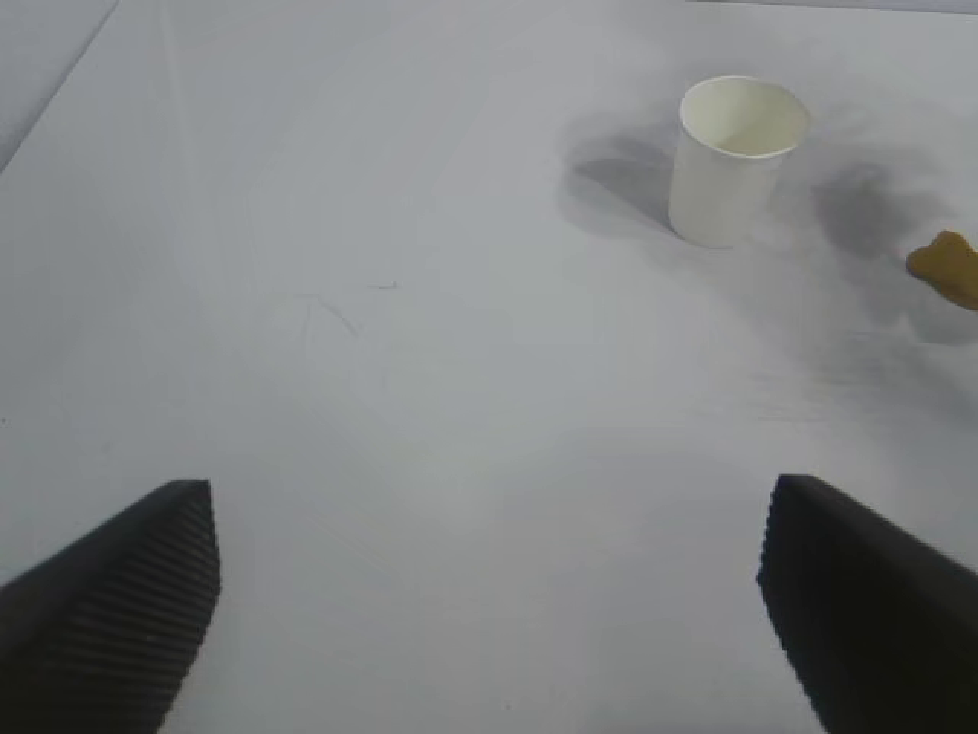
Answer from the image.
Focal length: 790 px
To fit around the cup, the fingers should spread 6cm.
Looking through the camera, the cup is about 50cm away.
